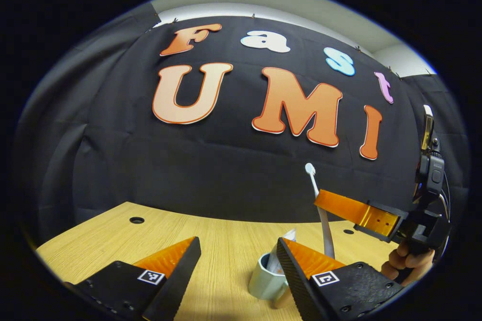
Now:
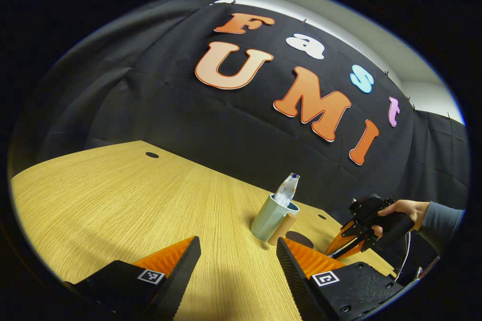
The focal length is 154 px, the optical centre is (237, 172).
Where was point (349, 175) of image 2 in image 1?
[367, 175]
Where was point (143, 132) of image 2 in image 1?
[125, 194]
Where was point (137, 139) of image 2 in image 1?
[122, 201]
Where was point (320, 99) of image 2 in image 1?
[305, 100]
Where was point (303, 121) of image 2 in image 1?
[295, 133]
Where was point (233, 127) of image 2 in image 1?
[215, 165]
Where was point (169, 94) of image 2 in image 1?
[136, 145]
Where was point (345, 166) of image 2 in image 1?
[359, 167]
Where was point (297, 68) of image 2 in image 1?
[265, 70]
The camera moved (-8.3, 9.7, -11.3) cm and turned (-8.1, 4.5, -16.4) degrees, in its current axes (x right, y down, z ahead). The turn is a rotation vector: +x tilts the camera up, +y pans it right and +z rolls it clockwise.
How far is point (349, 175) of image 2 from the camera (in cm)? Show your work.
Same point in image 1: (367, 175)
Lens distortion: too large to triangulate
Depth by eye ≈ 75.5 cm
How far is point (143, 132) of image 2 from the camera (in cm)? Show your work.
Same point in image 1: (125, 194)
Lens distortion: too large to triangulate
Depth by eye ≈ 63.2 cm
